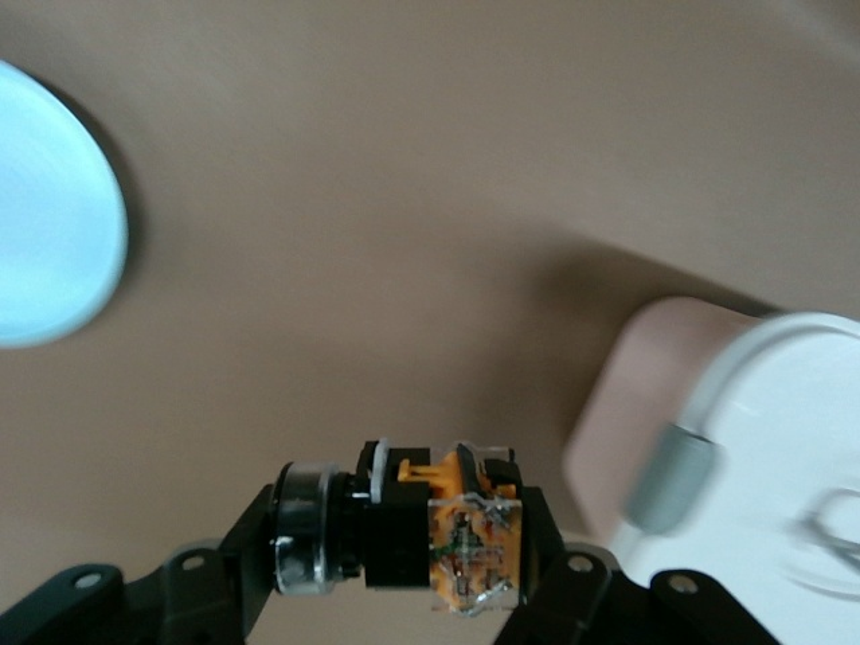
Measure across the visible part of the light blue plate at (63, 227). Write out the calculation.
Physical size ≈ 15.3 cm
Opposite edges: (63, 105), (63, 335)
Size in pixels = 335 - 105 = 230 px
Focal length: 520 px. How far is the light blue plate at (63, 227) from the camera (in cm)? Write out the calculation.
Depth = focal length · physical size / size in pixels = 520 · 15.3 / 230 = 34.6 cm
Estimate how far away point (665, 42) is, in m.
0.363
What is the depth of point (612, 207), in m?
0.395
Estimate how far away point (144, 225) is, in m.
0.361
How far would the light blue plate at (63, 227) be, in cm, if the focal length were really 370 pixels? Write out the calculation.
Depth = focal length · physical size / size in pixels = 370 · 15.3 / 230 = 24.6 cm
